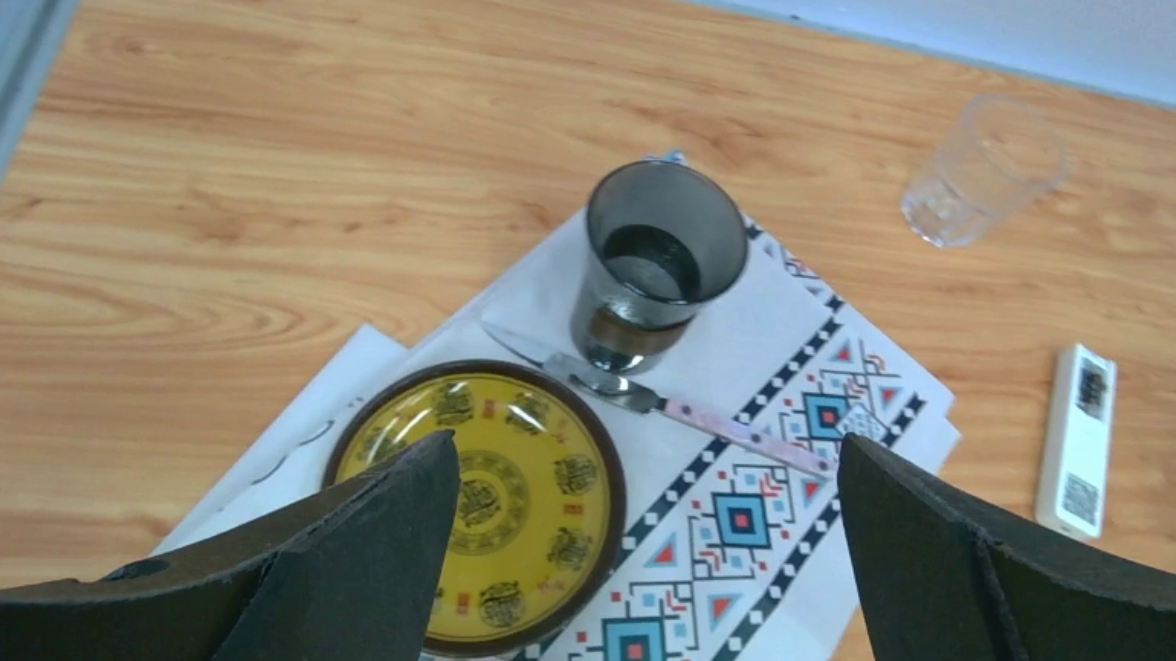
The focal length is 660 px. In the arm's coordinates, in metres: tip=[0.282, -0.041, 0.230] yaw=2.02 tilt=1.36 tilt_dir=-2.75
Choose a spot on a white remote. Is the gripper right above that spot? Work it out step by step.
White remote: pixel (1080, 422)
Spot straight below the gripper: (547, 582)
Error right in the picture ≈ 0.363 m
Error up in the picture ≈ 0.122 m
Picture right, in the arm's axes = (cos(yaw), sin(yaw)) = (cos(2.02), sin(2.02)) = (-0.434, 0.901)
Picture up, in the arm's axes = (-sin(yaw), cos(yaw)) = (-0.901, -0.434)
Move = error right × picture right + error up × picture up = 0.363 × (-0.434, 0.901) + 0.122 × (-0.901, -0.434) = (-0.267, 0.274) m
New position = tip + move = (0.282, -0.041) + (-0.267, 0.274) = (0.015, 0.233) m
Distance to move = √((-0.267)² + 0.274²) = 0.383 m
Lined up (within 0.02 m)? 0.383 ≥ 0.02, so no
